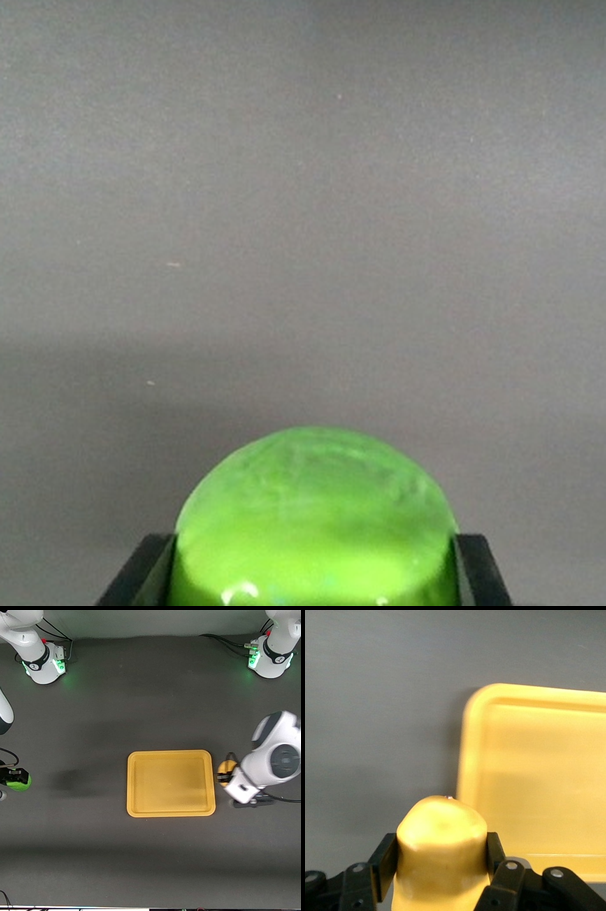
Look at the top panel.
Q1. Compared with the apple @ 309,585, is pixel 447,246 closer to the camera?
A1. No.

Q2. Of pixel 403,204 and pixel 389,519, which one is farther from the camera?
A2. pixel 403,204

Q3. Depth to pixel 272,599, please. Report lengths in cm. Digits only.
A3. 12.2

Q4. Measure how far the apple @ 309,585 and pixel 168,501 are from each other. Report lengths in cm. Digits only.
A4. 25.4

